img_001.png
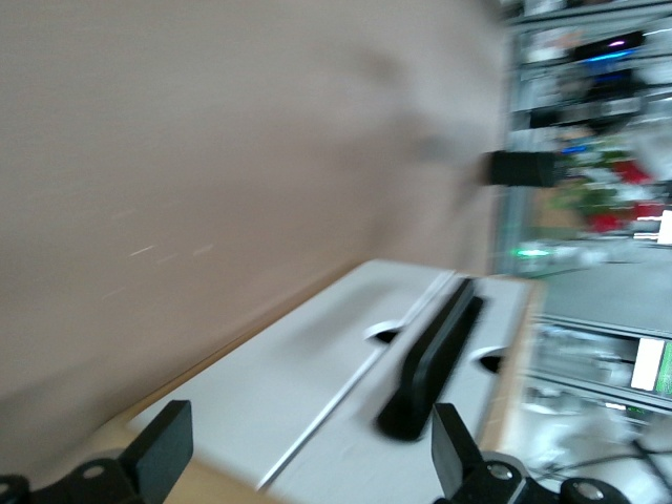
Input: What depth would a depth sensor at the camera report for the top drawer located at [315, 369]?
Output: 29.2 centimeters
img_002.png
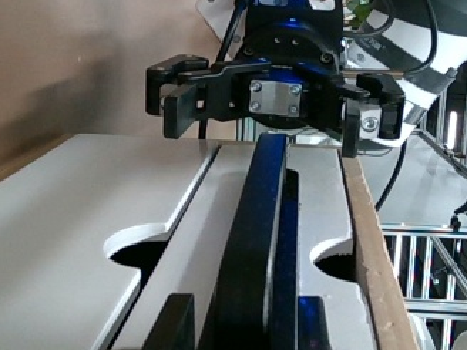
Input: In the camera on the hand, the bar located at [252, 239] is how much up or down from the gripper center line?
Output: up: 2.7 centimeters
